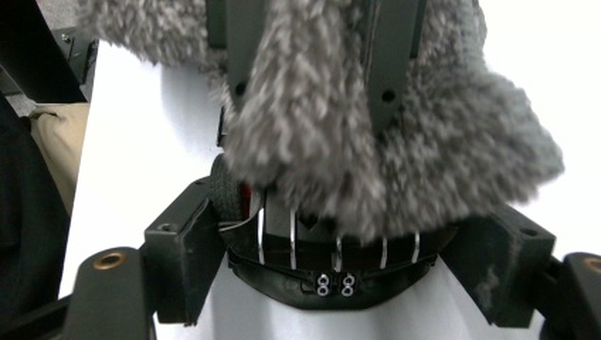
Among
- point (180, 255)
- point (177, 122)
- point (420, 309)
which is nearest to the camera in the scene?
point (180, 255)

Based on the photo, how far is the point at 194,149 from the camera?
0.129 meters

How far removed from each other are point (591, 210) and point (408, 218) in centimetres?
9.5

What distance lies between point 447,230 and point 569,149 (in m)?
0.093

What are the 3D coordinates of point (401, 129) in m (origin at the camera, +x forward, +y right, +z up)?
(0.070, 0.023, 0.009)

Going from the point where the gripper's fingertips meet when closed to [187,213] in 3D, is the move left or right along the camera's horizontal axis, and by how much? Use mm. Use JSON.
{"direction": "left", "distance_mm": 35}

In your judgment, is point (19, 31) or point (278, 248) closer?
point (278, 248)

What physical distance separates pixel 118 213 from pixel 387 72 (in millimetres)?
109

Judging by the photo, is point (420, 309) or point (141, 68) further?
point (141, 68)

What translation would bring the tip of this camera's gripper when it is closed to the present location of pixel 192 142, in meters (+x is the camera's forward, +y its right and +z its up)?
(0.019, -0.055, 0.018)

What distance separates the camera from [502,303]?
66 millimetres

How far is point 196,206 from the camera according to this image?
0.246 ft

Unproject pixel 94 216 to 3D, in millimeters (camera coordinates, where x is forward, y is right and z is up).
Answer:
(116, -78, -18)

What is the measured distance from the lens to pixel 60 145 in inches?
9.44

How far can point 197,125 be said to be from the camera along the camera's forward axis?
13.5cm

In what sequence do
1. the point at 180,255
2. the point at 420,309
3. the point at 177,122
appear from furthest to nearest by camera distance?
the point at 177,122 → the point at 420,309 → the point at 180,255

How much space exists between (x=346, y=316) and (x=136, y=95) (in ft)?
0.431

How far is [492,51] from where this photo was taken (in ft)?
0.502

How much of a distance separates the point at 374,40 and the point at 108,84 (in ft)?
0.458

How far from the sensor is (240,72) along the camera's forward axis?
0.060 metres

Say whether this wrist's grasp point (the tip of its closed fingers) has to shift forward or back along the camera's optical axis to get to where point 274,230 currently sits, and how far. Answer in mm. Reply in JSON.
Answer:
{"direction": "back", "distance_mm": 37}

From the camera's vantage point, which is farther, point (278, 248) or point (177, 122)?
point (177, 122)

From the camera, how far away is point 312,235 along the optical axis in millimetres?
74

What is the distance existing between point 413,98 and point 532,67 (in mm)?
121

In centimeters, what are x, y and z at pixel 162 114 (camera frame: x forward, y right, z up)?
(13.9, -6.2, 2.5)

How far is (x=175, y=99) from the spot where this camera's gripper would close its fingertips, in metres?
0.083

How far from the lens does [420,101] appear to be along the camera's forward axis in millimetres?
70
